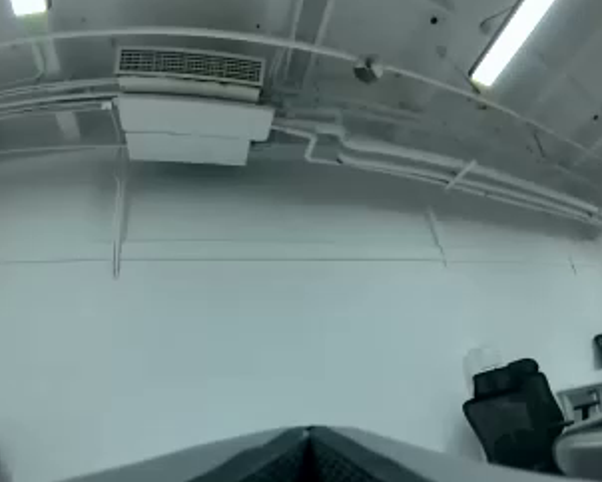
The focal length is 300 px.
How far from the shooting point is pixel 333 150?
213.1cm

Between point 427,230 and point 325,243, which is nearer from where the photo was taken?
point 325,243

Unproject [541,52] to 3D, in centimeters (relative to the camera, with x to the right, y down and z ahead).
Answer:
(230.4, -193.0, 225.6)

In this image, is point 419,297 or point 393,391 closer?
point 393,391

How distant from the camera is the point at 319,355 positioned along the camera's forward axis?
67.50 inches

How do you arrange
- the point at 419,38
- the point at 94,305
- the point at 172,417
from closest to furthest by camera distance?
the point at 172,417
the point at 94,305
the point at 419,38

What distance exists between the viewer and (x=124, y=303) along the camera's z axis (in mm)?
1572

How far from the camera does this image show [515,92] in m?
2.67

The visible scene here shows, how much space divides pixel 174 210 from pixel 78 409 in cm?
136.6

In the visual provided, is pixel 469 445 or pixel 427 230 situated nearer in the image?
pixel 469 445

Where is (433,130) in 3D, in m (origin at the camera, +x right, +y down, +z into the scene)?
(1.200, -1.038, 2.578)

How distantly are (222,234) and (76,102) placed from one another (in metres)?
1.34

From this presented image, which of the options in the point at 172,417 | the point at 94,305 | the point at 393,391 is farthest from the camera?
the point at 393,391

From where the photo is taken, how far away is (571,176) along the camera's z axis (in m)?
3.30

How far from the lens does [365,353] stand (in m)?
1.80

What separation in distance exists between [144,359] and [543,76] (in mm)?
4262

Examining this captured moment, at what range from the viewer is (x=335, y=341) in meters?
1.79

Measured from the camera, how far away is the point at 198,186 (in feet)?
7.10

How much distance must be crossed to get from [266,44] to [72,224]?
5.721 feet

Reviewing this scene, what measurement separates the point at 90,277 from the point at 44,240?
46.4 cm

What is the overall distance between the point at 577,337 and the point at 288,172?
3.52 meters

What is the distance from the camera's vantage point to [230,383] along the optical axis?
1495 millimetres

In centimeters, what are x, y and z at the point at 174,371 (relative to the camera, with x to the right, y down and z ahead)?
(-69.2, 69.2, 145.0)
